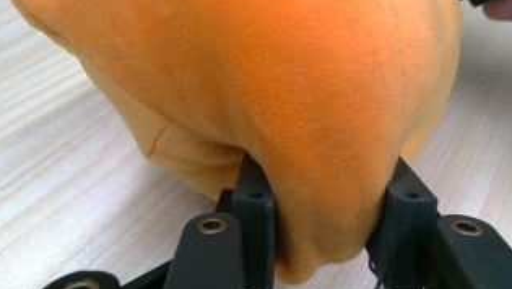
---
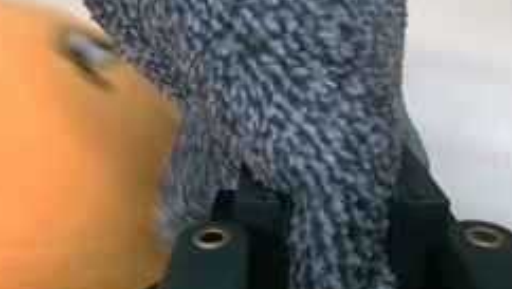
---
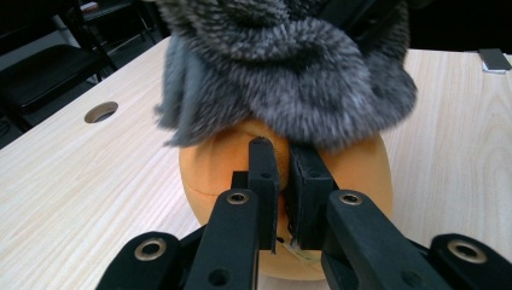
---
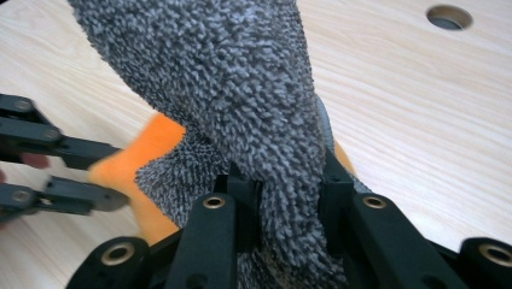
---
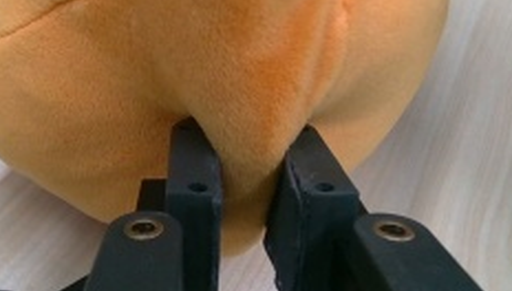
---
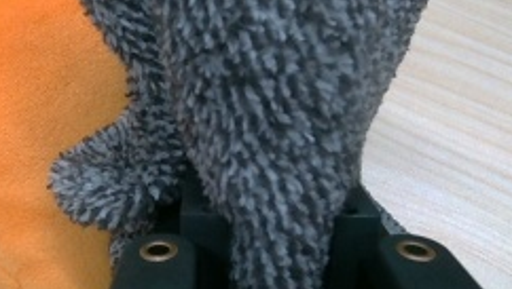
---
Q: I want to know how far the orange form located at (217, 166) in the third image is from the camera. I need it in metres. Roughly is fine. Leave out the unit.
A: 0.12
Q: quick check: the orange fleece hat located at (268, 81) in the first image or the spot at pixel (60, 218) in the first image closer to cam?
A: orange fleece hat located at (268, 81) in the first image
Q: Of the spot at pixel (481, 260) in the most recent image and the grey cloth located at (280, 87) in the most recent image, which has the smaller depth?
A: grey cloth located at (280, 87) in the most recent image
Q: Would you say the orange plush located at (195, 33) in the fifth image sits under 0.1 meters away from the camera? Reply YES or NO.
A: YES
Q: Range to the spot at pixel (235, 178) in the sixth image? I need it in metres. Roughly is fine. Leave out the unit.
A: 0.07
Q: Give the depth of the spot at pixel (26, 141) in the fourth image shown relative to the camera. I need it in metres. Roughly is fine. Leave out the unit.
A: 0.14
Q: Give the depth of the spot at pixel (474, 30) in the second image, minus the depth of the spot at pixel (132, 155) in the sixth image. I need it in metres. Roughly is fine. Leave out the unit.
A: 0.12
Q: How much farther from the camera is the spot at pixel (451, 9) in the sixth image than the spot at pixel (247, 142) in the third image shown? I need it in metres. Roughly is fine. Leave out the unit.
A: 0.15
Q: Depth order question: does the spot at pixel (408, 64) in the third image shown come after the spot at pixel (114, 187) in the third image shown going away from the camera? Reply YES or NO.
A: YES
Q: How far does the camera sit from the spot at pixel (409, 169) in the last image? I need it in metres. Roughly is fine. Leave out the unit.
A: 0.21
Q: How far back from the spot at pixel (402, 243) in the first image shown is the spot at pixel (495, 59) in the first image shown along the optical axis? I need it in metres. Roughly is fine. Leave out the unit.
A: 0.16
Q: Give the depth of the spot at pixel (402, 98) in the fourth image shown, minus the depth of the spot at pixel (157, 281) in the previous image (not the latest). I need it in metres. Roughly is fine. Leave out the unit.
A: 0.20
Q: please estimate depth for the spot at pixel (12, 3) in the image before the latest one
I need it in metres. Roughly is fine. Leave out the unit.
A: 0.09
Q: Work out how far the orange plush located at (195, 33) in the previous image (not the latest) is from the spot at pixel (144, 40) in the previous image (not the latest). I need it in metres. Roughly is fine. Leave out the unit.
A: 0.01
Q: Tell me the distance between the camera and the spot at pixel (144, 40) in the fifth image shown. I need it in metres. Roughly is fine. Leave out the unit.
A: 0.08
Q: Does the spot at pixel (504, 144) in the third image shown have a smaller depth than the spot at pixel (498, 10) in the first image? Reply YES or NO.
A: NO
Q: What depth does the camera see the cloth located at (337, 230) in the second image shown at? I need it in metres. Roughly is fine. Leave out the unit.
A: 0.07
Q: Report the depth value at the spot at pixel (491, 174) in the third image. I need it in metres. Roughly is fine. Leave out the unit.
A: 0.21
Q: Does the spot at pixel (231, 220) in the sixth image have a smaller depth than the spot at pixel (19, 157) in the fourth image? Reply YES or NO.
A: YES
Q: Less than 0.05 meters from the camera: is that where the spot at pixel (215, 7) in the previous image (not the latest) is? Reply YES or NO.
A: NO
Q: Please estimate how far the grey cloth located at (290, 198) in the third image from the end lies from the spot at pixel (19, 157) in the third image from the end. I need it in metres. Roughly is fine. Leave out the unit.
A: 0.17
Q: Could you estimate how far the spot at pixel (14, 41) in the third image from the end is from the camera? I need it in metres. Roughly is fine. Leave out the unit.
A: 0.34
